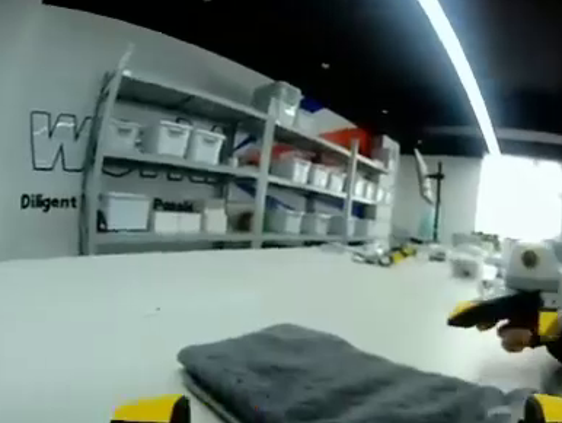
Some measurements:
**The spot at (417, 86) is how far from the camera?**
3.57 m, roughly.

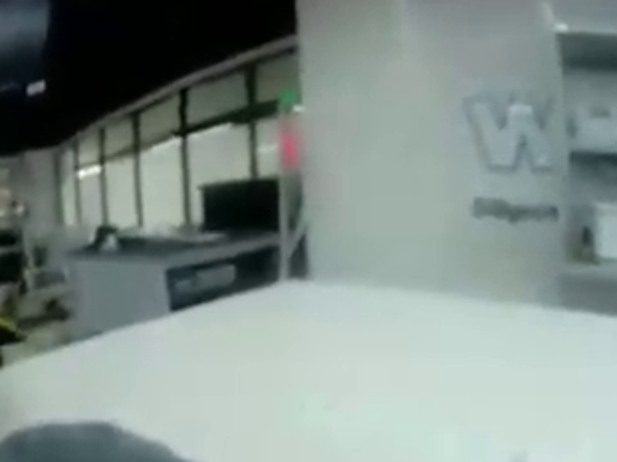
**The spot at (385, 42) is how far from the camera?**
2.58 m, roughly.

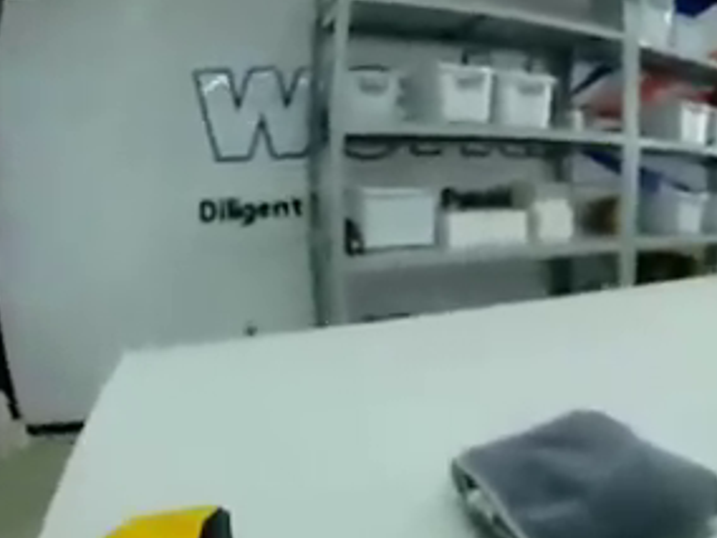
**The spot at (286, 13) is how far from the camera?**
2.55 m, roughly.

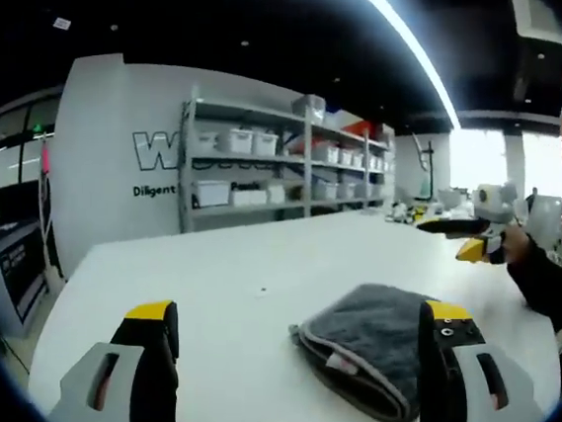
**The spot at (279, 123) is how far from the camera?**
2.69 m, roughly.

